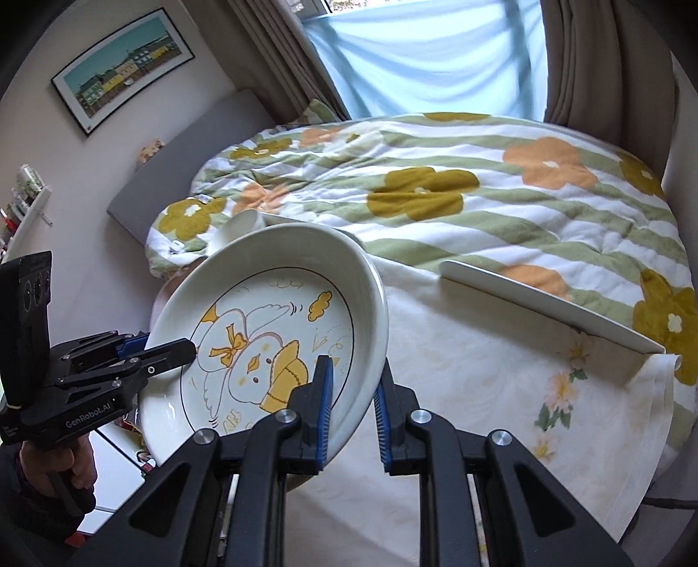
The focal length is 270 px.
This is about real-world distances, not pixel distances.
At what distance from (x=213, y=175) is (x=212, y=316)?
44.70 inches

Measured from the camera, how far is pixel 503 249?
1.509 ft

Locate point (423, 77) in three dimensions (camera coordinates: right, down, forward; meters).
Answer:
(0.342, -1.019, 0.896)

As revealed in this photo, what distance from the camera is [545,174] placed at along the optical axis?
0.507 metres

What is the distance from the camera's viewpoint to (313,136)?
41.85 inches

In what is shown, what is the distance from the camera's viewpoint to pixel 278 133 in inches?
49.22

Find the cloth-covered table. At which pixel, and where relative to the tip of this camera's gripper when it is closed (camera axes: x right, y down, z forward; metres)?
(502, 393), offset (0.129, 0.045, 0.063)

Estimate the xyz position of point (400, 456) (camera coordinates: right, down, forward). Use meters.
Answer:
(0.015, 0.046, 0.067)

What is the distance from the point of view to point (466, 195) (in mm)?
567

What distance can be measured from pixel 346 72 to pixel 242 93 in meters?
0.607

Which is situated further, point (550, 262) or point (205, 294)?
point (550, 262)

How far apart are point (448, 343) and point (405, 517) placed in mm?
162

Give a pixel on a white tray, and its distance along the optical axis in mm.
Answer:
(545, 305), 196 mm

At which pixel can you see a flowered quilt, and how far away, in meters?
(436, 188), 0.619 meters

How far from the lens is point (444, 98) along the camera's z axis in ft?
3.083

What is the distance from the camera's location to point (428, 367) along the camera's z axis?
230mm

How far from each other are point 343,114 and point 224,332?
1528 millimetres

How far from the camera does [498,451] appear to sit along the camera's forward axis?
6.0 centimetres

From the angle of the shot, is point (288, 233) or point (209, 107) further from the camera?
point (209, 107)
